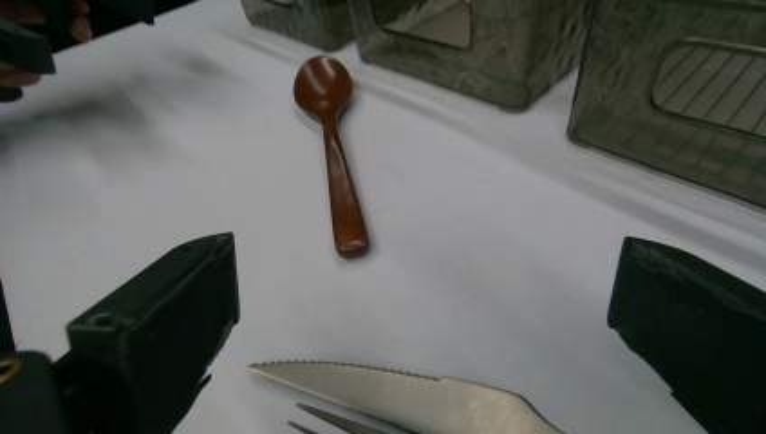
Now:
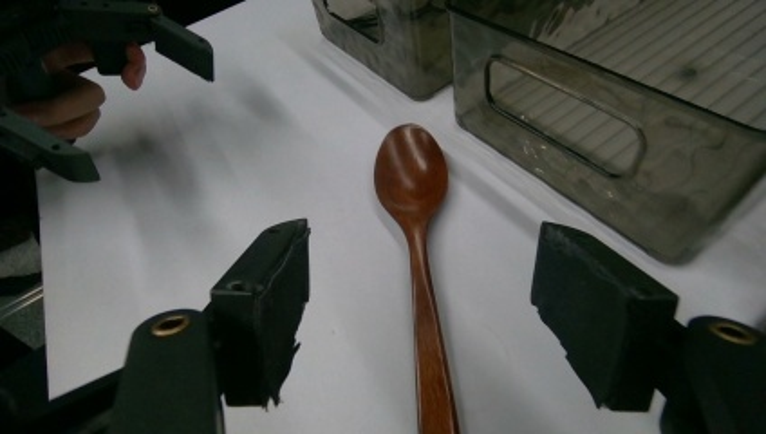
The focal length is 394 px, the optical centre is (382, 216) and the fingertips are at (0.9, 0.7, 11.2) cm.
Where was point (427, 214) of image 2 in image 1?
[336, 106]
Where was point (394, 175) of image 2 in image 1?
[309, 85]
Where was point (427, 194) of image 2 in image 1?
[336, 94]
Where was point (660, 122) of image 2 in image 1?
out of view
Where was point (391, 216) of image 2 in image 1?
[310, 118]
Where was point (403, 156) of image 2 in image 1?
[317, 72]
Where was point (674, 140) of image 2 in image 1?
out of view
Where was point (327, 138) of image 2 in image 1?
[257, 83]
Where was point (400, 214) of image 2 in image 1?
[315, 110]
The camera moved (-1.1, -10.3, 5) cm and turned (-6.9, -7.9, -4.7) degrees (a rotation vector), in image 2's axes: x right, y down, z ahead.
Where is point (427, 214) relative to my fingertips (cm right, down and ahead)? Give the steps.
In image 1: (336, 106)
Lens distortion: small
With the camera's turn undone = (336, 106) rotated by (6.9, 7.9, 4.7) degrees = (401, 52)
Shift in y = 52 - 214 = -162 px
Pixels from centre = 52 - 216 = -164 px
Depth = (focal length × move down - pixels from centre × move ahead) / shift = (394 × (-10.3) - (-164) × 5) / (-162) = (-4058.2 - (-820)) / (-162) = -3238.2 / (-162) = 20.0 cm
Right of the camera = (x - centre x) × depth / focal length = (427 - 382) × 20.0 / 394 = 2.3 cm
Down from the camera = (y - centre y) × depth / focal length = (214 - 216) × 20.0 / 394 = -0.1 cm
From the fingertips = (right, down, depth) - fingertips = (2.3, -0.1, 20.0) - (0.9, 0.7, 11.2) = (1.4, -0.8, 8.8) cm
Between the fingers? no
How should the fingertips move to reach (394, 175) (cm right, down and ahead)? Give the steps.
In image 1: (309, 85)
Lens distortion: small
With the camera's turn undone = (309, 85) rotated by (6.9, 7.9, 4.7) degrees = (375, 29)
Shift in y = 29 - 175 = -146 px
Pixels from centre = 29 - 216 = -187 px
Depth = (focal length × move down - pixels from centre × move ahead) / shift = (394 × (-10.3) - (-187) × 5) / (-146) = (-4058.2 - (-935)) / (-146) = -3123.2 / (-146) = 21.4 cm
Right of the camera = (x - centre x) × depth / focal length = (394 - 382) × 21.4 / 394 = 0.7 cm
Down from the camera = (y - centre y) × depth / focal length = (175 - 216) × 21.4 / 394 = -2.2 cm
From the fingertips = (right, down, depth) - fingertips = (0.7, -2.2, 21.4) - (0.9, 0.7, 11.2) = (-0.2, -2.9, 10.2) cm
Between the fingers? no
